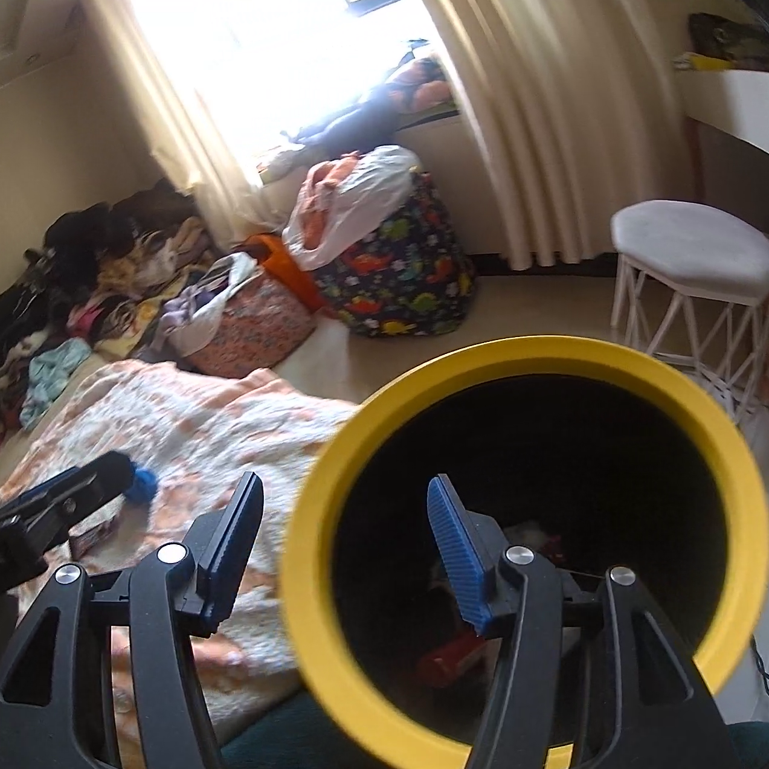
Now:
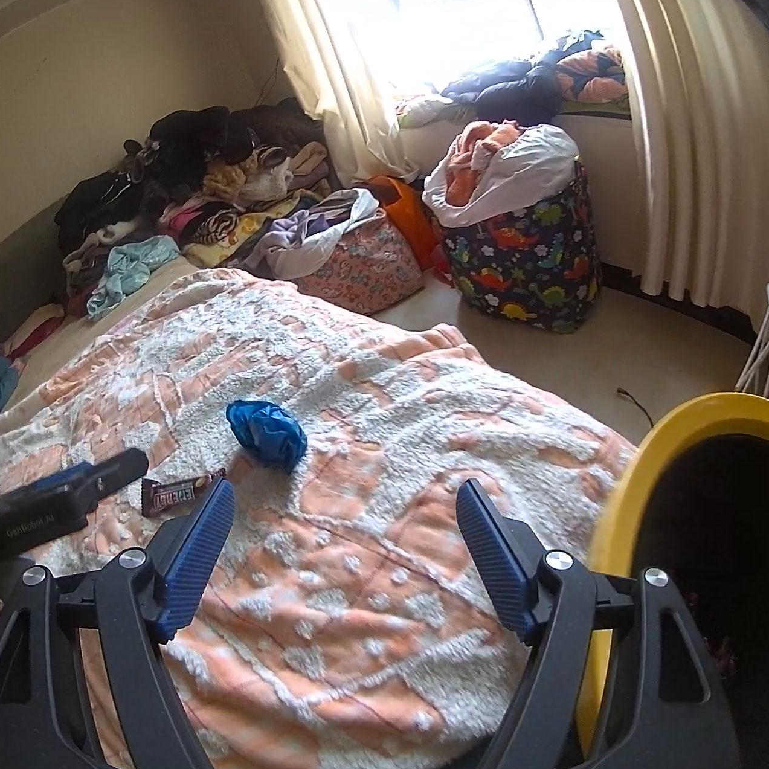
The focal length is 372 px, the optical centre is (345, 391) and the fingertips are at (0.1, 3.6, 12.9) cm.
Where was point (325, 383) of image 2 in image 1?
[171, 439]
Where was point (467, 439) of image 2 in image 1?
[252, 453]
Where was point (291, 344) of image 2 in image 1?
[154, 415]
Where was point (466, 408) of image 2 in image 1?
[257, 431]
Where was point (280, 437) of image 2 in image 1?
[134, 482]
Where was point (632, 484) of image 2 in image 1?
[328, 457]
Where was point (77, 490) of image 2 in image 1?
[28, 523]
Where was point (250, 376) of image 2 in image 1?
[128, 447]
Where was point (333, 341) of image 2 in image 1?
[180, 406]
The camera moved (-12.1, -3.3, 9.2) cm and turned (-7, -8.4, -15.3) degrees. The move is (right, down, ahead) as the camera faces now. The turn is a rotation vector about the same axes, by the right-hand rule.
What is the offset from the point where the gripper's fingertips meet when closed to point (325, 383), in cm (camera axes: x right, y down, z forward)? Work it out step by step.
Same point in image 1: (171, 439)
Lens distortion: too large to triangulate
Estimated depth ≈ 31.4 cm
Right of the camera = (x - centre x) · depth / focal length = (325 - 345) · 31.4 / 372 = -1.7 cm
Down from the camera = (y - centre y) · depth / focal length = (383 - 391) · 31.4 / 372 = -0.7 cm
From the fingertips = (right, down, depth) - fingertips = (-1.7, -0.7, 31.4) - (0.1, 3.6, 12.9) = (-1.8, -4.3, 18.5) cm
Between the fingers? no
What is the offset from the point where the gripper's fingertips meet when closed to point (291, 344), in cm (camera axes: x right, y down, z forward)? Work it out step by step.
Same point in image 1: (154, 415)
Lens distortion: too large to triangulate
Estimated depth ≈ 37.3 cm
Right of the camera = (x - centre x) · depth / focal length = (291 - 345) · 37.3 / 372 = -5.4 cm
Down from the camera = (y - centre y) · depth / focal length = (344 - 391) · 37.3 / 372 = -4.7 cm
From the fingertips = (right, down, depth) - fingertips = (-5.4, -4.7, 37.3) - (0.1, 3.6, 12.9) = (-5.5, -8.3, 24.4) cm
Between the fingers? no
